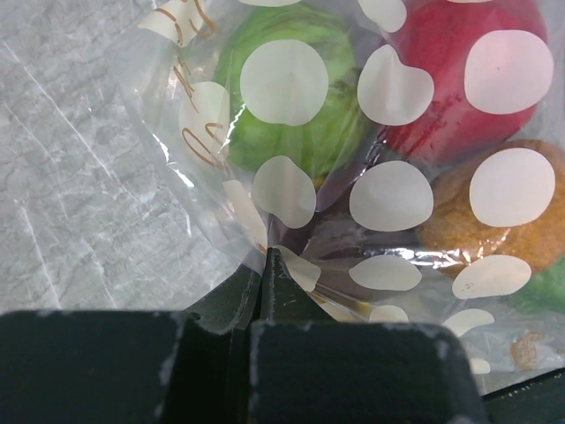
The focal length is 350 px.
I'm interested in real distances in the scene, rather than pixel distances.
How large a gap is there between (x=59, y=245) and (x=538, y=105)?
26.1cm

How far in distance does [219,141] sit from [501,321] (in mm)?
159

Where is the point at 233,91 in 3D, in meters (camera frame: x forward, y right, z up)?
(0.134, -0.019, 0.048)

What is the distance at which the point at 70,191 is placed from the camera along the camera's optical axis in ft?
0.684

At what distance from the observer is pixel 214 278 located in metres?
0.238

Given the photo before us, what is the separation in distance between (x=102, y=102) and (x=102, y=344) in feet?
0.633

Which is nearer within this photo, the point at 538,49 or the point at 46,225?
the point at 538,49

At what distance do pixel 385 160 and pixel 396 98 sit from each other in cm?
2.3

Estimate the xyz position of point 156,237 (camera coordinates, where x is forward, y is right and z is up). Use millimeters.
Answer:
(223, -81, -15)

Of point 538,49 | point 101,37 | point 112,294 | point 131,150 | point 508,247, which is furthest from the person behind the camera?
point 112,294

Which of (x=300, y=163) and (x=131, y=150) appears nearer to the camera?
(x=300, y=163)

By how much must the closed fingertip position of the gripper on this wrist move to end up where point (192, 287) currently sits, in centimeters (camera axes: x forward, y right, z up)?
(9.0, -5.6, -3.3)

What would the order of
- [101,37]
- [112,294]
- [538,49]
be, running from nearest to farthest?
[538,49]
[101,37]
[112,294]

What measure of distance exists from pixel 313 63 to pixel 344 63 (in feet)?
0.037

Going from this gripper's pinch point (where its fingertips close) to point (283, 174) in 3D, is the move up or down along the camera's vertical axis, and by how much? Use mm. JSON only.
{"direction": "up", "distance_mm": 34}

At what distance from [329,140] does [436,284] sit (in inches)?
3.08

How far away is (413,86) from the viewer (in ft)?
0.404

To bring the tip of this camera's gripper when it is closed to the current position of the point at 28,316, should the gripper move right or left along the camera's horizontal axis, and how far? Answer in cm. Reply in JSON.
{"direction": "left", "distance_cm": 1.9}

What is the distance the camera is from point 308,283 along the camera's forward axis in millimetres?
154

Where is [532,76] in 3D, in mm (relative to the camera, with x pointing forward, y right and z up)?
(116, 86, 47)

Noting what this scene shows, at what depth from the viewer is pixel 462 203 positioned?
0.132m

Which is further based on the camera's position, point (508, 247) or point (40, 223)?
point (40, 223)

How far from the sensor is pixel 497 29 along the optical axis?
0.117 m

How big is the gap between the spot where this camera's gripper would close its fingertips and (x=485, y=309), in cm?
10.5

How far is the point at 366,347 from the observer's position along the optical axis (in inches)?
1.26

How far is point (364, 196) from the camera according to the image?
0.444 feet

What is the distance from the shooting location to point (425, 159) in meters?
0.130
